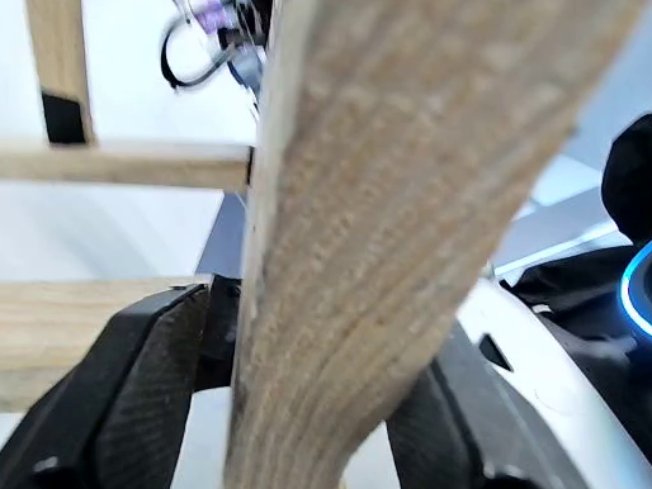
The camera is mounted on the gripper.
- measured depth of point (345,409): 6.3 centimetres
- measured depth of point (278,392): 6.1 centimetres
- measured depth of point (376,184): 5.4 centimetres
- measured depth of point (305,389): 6.1 centimetres
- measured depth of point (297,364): 5.9 centimetres
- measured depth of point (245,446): 6.5 centimetres
